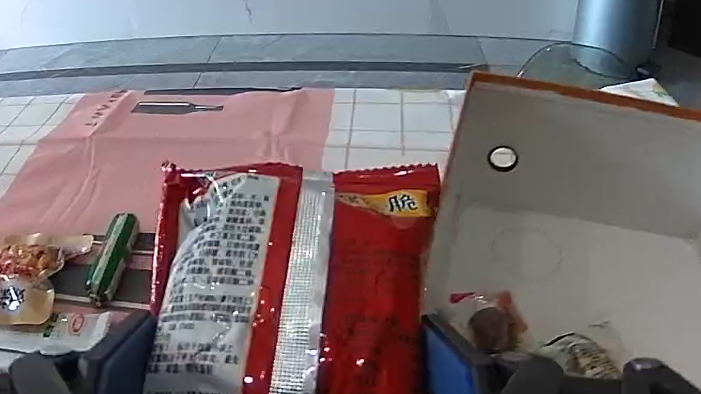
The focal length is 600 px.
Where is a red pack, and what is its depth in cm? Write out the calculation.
Pixel: (285, 361)
Endpoints: (158, 318), (419, 320)
Span in the image = sqrt((419 - 158)^2 + (320 - 318)^2) = 261 px
Real span: about 5.6 cm
Distance from the camera = focal length * real span / span in the image = 600 * 5.6 / 261 = 12.9 cm
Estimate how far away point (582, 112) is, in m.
0.391
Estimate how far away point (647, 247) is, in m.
0.407
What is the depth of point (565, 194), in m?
0.432
